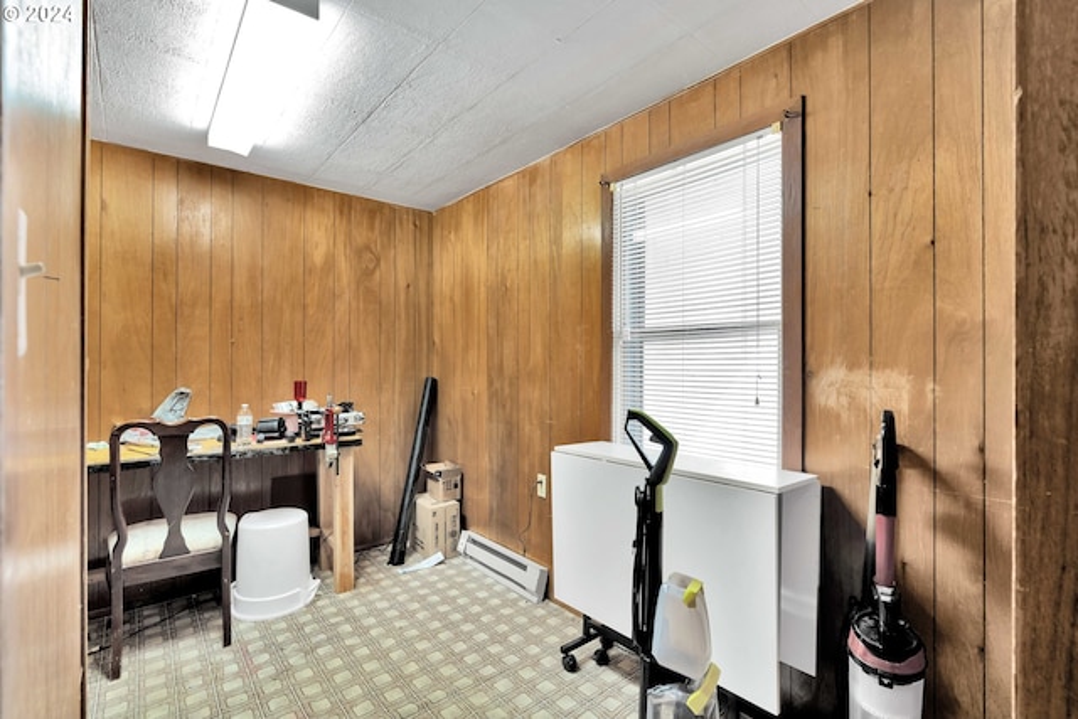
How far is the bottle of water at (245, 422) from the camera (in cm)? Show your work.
Edges: (244, 403), (244, 445)
Physical size ~ 24.8 cm
Size in pixels = 445 - 403 = 42 px
Focal length ~ 480 px
Distance = focal length * physical size / size in pixels = 480 * 24.8 / 42 = 283.4 cm
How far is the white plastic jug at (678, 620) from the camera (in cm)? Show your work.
Edges: (687, 575), (680, 675)
Physical size ~ 26.9 cm
Size in pixels = sqrt((687 - 680)**2 + (675 - 575)**2) = 100 px
Distance = focal length * physical size / size in pixels = 480 * 26.9 / 100 = 129.1 cm
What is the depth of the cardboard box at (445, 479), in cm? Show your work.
Edges: (443, 461), (443, 501)
Physical size ~ 29.7 cm
Size in pixels = 501 - 461 = 40 px
Distance = focal length * physical size / size in pixels = 480 * 29.7 / 40 = 356.4 cm
